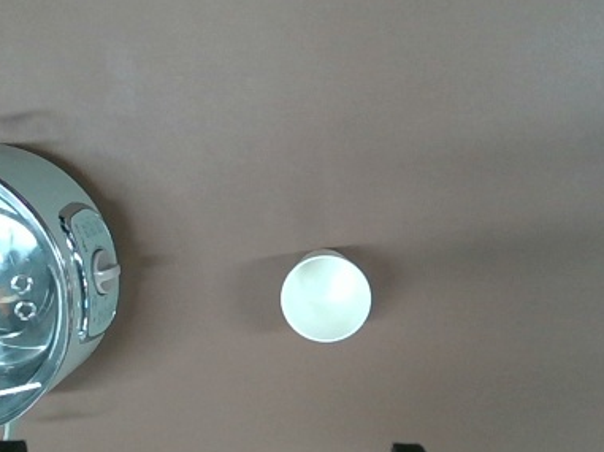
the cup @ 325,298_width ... 76 mm.
